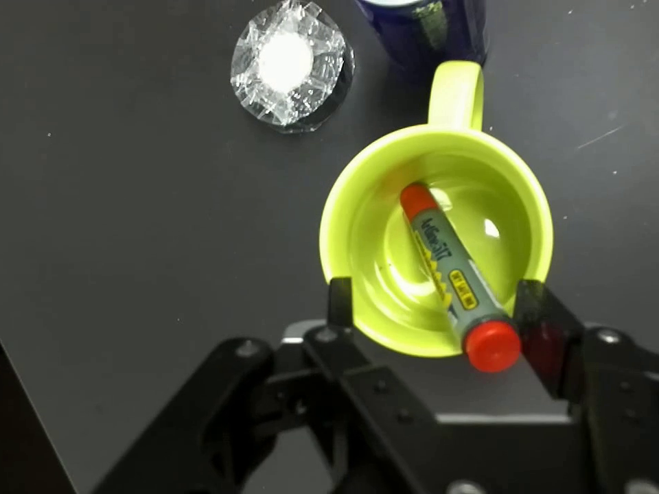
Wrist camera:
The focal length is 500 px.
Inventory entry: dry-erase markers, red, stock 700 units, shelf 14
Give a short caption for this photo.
Gripper over marker in lime cup

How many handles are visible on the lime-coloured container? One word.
One

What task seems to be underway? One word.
Grasping

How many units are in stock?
700 units

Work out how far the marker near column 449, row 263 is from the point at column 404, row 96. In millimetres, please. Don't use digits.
one hundred thirty-seven millimetres

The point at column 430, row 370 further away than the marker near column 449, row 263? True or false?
true

